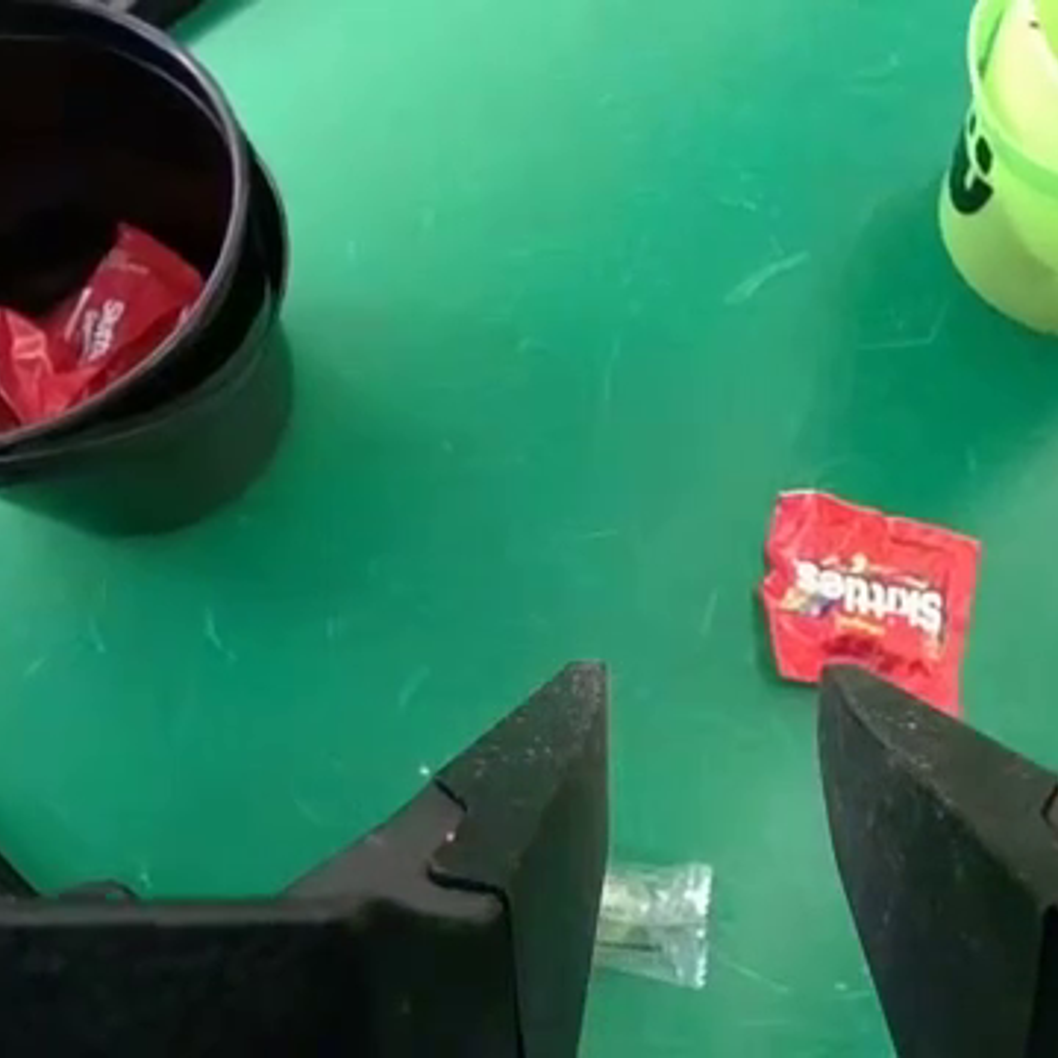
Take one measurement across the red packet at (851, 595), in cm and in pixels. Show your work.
Physical span ≈ 7.7 cm
Opposite edges: (765, 577), (967, 620)
Span in the image = sqrt((967 - 765)^2 + (620 - 577)^2) = 207 px
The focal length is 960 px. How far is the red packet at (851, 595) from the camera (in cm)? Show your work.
Depth = focal length * physical span / span in the image = 960 * 7.7 / 207 = 35.7 cm
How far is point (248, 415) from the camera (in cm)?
31.4
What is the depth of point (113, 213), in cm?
34.5
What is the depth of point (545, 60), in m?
0.421
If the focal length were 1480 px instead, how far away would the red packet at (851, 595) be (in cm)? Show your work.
Depth = focal length * physical span / span in the image = 1480 * 7.7 / 207 = 55.1 cm
